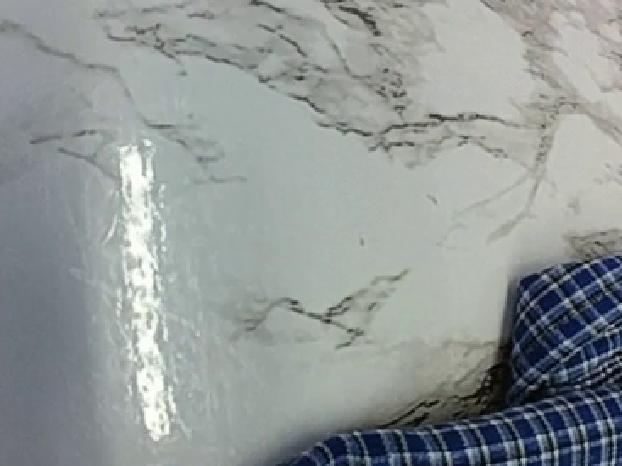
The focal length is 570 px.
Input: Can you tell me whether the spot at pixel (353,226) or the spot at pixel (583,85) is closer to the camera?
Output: The spot at pixel (353,226)
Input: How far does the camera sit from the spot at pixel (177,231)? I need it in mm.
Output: Approximately 94 millimeters
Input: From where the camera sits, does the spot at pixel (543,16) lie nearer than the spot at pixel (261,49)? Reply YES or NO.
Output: NO
